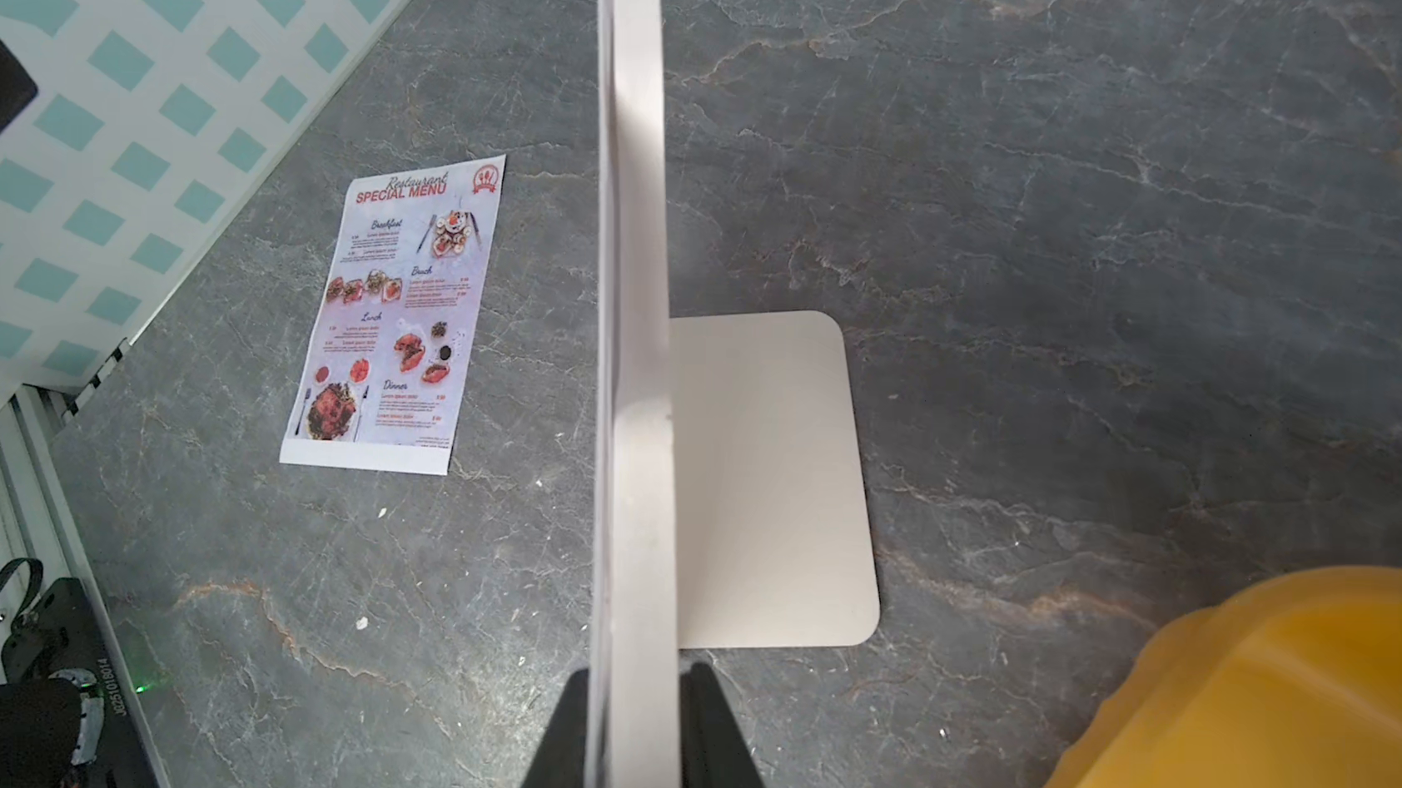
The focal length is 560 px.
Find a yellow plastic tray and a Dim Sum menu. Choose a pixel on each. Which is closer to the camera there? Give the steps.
Yellow plastic tray: pixel (1255, 780), depth: about 19.6 cm
Dim Sum menu: pixel (378, 402), depth: about 37.1 cm
Depths: 19.6 < 37.1
Closer: yellow plastic tray
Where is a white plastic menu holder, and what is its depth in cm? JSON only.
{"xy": [633, 717], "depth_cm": 6.5}
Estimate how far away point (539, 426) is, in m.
0.330
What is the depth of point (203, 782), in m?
0.336
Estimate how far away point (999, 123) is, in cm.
29.2
